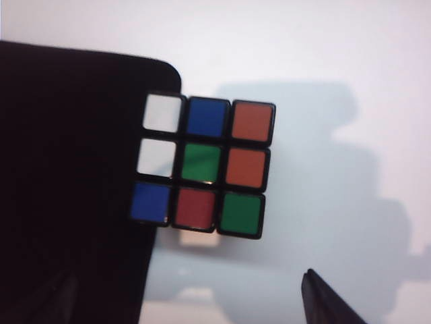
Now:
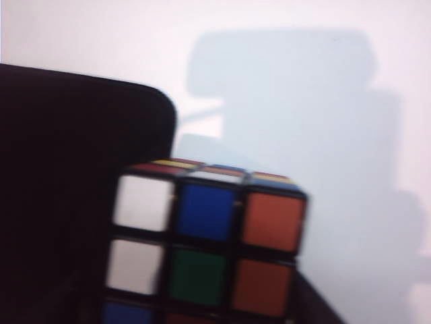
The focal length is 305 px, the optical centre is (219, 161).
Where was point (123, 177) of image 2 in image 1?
[149, 96]
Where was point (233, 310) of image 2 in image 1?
[225, 185]
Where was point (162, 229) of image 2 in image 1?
[176, 130]
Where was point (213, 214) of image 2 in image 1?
[211, 119]
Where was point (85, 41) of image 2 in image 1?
[115, 29]
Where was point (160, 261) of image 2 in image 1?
[174, 153]
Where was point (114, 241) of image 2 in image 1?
[143, 140]
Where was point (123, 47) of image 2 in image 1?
[144, 33]
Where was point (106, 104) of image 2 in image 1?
[130, 74]
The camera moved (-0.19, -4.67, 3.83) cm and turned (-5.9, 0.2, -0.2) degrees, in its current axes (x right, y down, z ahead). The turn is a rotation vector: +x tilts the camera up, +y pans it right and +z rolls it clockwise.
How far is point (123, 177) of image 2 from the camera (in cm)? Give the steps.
Match in image 1: (149, 96)
Lens distortion: small
Without the rotation = (149, 96) rotated by (5.9, -0.2, 0.2) degrees = (146, 62)
Disparity in y = 62 − 177 = -115 px
Pixels from centre = 62 − 161 = -99 px
Depth = (focal length × move down − pixels from centre × move ahead) ÷ disparity = (305 × (-4.67) − (-99) × 3.83) ÷ (-115) = (-1424.35 − (-379.17)) ÷ (-115) = -1045.18 ÷ (-115) = 9.1 cm
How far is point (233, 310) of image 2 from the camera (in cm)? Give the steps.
Match in image 1: (225, 185)
Lens distortion: small
Without the rotation = (225, 185) rotated by (5.9, -0.2, 0.2) degrees = (224, 154)
Disparity in y = 154 − 310 = -156 px
Pixels from centre = 154 − 161 = -7 px
Depth = (focal length × move down − pixels from centre × move ahead) ÷ disparity = (305 × (-4.67) − (-7) × 3.83) ÷ (-156) = (-1424.35 − (-26.81)) ÷ (-156) = -1397.54 ÷ (-156) = 9.0 cm
